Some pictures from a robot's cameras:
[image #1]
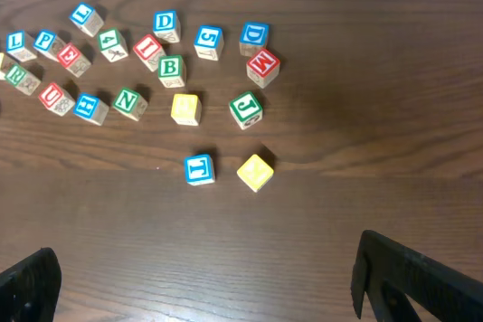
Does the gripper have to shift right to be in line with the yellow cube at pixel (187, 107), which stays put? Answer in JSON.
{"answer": false}

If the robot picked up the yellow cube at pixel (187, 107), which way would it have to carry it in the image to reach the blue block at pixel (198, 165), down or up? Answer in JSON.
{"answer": "down"}

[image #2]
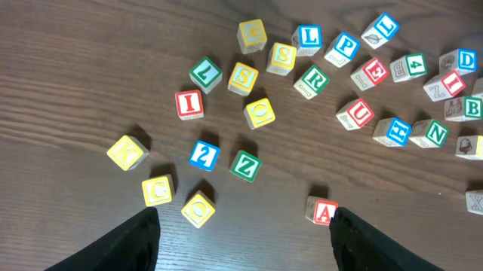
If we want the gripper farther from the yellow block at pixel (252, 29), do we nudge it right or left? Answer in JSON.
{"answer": "left"}

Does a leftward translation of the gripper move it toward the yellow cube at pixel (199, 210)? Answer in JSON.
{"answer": true}

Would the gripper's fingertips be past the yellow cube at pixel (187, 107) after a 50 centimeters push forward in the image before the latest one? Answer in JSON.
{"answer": true}

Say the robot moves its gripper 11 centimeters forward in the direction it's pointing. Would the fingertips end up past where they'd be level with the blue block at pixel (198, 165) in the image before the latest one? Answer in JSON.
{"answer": false}

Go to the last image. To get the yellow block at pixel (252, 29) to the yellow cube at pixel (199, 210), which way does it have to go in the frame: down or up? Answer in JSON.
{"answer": "down"}

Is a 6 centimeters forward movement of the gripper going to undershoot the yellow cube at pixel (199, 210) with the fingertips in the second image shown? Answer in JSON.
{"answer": true}

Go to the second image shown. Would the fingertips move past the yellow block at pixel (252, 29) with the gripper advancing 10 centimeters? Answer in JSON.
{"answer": false}

